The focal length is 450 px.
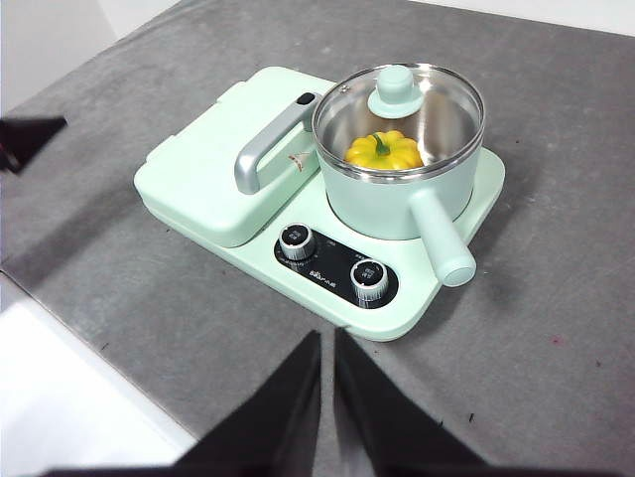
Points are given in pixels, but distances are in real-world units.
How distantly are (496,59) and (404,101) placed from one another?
380 mm

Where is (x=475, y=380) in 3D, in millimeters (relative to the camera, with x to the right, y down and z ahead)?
(133, 126, 397)

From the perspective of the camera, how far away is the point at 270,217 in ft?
1.541

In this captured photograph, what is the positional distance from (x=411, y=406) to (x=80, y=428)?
446 mm

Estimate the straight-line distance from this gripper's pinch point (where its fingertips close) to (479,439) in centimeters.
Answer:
30.6

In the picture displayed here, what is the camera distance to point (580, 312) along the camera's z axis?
421 millimetres

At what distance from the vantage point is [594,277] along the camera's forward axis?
1.444ft

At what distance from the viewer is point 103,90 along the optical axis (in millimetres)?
789

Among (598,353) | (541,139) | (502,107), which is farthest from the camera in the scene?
(502,107)

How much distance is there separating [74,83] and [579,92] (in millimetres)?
830

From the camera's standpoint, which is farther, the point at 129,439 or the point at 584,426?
the point at 129,439

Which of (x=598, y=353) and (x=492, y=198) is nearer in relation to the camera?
(x=598, y=353)

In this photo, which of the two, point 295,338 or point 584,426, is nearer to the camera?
point 584,426

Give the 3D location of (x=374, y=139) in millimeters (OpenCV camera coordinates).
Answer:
(50, -99, 454)

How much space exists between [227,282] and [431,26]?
0.567 m

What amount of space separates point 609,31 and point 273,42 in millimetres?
543

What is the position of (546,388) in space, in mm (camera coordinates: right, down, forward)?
(188, 129, 384)

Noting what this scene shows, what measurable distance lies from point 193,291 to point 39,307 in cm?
18.6

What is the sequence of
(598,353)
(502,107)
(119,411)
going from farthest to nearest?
(502,107) > (119,411) > (598,353)

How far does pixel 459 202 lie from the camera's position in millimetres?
421

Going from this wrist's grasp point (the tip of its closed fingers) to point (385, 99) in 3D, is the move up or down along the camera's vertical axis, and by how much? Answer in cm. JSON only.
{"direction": "up", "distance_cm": 14.8}

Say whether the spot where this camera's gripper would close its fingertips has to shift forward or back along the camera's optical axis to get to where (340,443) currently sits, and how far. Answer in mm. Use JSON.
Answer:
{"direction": "back", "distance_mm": 18}

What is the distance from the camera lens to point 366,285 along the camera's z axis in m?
0.390

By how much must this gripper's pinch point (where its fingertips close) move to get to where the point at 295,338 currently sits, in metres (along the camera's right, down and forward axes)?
(-0.031, 0.072, 0.324)

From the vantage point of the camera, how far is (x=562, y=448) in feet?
1.164

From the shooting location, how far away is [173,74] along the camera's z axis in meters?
0.793

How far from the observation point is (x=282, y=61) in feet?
2.522
